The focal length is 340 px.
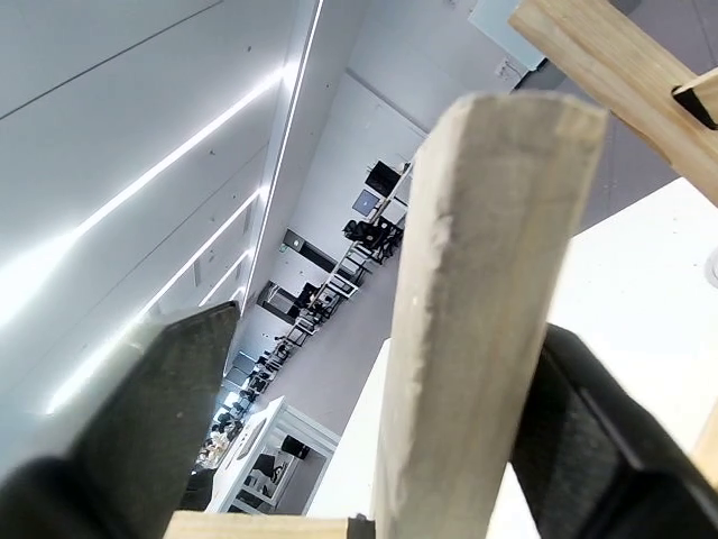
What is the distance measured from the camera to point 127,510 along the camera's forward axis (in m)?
0.059

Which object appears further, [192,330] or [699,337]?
[699,337]

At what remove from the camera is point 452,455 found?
0.064 metres

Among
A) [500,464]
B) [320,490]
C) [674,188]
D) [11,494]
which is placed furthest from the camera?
[320,490]

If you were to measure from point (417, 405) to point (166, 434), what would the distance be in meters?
0.049

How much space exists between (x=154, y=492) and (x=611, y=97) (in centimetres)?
24.9

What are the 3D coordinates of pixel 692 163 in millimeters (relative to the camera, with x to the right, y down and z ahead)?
(180, -67, 180)

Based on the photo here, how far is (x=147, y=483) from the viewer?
0.063 m

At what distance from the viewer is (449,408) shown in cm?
6.0

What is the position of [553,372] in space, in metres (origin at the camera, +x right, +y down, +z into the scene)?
(0.035, 0.015, 0.061)

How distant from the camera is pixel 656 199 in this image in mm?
339

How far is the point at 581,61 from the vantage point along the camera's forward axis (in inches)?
6.86

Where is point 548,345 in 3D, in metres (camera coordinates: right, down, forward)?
(0.036, 0.011, 0.065)

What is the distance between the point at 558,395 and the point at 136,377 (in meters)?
0.074

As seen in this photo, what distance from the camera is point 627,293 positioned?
0.306m

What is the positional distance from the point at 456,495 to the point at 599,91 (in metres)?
0.213

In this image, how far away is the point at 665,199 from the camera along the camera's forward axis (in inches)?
12.95

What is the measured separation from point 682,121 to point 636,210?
22.2 cm

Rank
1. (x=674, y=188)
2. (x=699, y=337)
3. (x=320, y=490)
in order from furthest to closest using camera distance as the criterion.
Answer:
(x=320, y=490)
(x=674, y=188)
(x=699, y=337)

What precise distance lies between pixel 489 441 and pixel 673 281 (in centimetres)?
31.1

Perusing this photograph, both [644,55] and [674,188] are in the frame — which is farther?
[674,188]

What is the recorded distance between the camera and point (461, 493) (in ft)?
0.220
